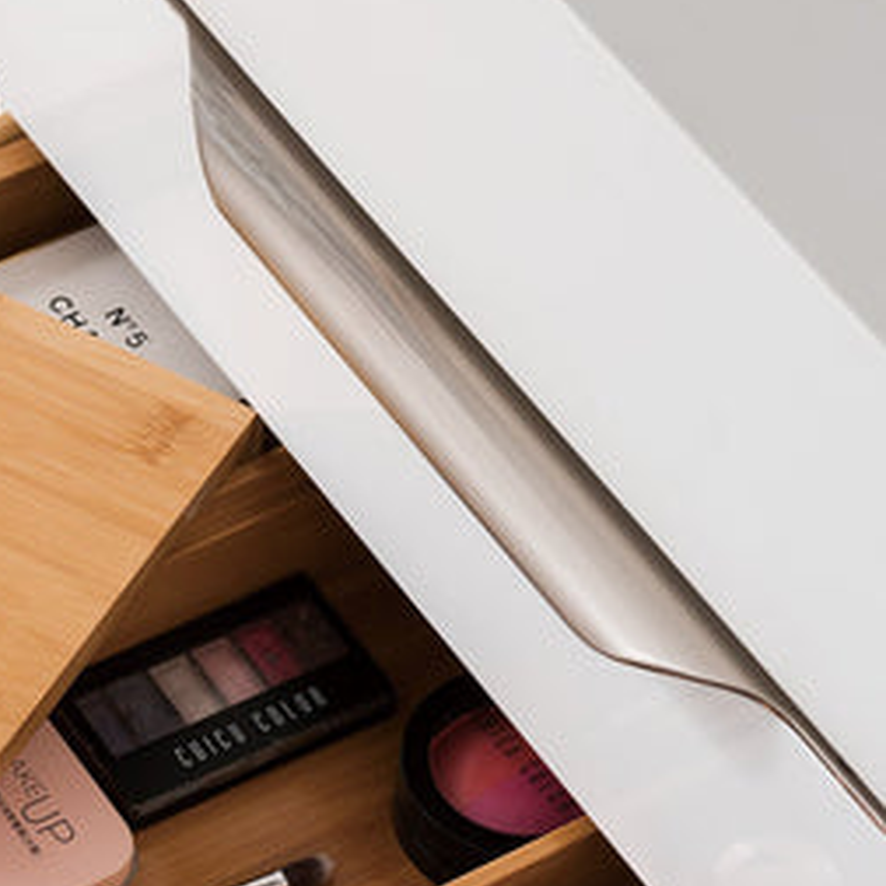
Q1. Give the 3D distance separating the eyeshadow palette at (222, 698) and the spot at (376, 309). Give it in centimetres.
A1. I get 18 centimetres.

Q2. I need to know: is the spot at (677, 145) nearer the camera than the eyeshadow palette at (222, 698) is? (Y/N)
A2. Y

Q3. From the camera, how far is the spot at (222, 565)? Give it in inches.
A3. Around 47 inches.

